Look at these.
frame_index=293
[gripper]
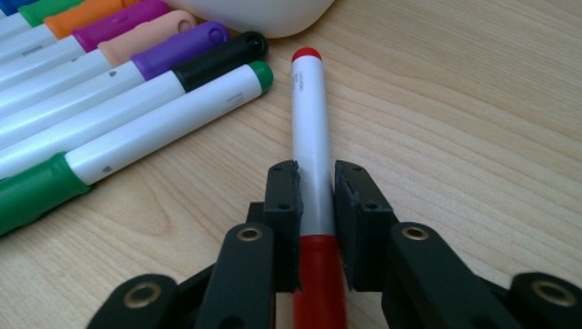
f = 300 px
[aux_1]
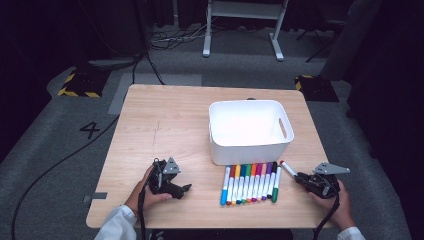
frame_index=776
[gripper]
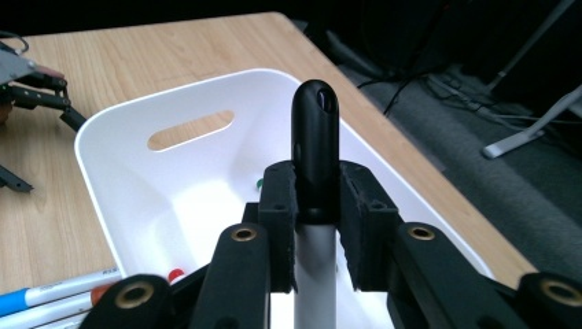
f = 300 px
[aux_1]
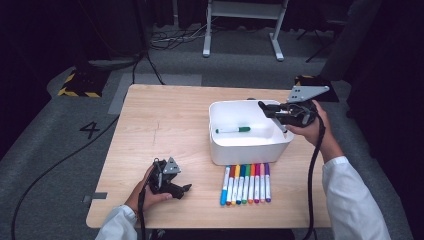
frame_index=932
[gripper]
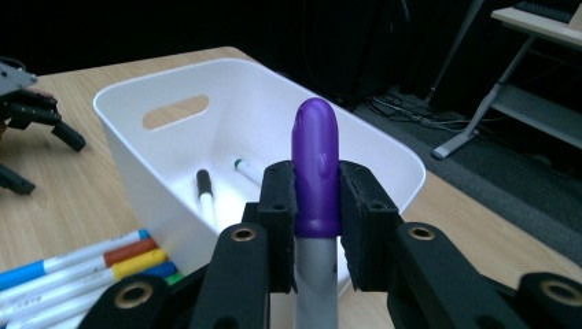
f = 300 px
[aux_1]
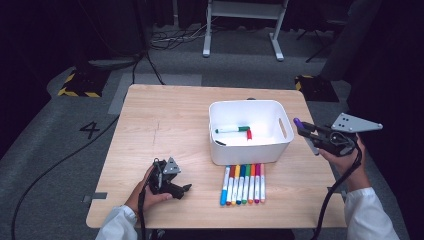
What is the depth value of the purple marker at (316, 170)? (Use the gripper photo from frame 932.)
100 mm

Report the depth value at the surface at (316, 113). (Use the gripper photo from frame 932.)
111 mm

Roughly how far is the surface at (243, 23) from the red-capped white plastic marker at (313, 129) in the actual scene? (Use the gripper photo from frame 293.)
75 mm

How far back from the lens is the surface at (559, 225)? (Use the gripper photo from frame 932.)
1458 mm

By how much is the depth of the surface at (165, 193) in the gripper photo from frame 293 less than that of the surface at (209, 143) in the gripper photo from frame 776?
176 mm

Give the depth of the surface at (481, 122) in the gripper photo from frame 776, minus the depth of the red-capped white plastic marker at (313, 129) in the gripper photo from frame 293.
1621 mm

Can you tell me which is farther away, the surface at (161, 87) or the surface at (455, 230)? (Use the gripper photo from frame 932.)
the surface at (455, 230)

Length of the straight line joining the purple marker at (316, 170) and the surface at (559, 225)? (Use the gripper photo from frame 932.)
1912 mm

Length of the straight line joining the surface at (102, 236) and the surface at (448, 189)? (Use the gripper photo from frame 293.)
137 mm

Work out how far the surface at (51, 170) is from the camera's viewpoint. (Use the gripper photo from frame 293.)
109 mm

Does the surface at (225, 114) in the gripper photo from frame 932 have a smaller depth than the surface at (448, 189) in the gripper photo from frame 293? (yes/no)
no

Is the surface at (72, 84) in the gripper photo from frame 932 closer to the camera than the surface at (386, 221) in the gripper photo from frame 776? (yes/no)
no

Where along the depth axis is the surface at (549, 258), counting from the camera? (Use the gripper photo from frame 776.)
1236 mm

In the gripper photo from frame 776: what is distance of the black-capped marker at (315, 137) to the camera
97 mm

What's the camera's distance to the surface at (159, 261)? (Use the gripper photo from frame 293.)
108 mm

